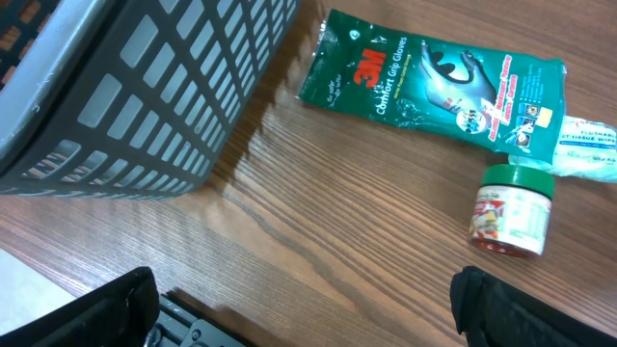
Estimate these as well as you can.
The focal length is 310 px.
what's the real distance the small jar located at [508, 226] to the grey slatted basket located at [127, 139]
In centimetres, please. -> 33.8 cm
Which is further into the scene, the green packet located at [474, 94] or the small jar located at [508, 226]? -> the green packet
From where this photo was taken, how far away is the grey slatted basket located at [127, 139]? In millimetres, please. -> 189 mm
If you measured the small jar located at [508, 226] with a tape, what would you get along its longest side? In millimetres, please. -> 98 mm
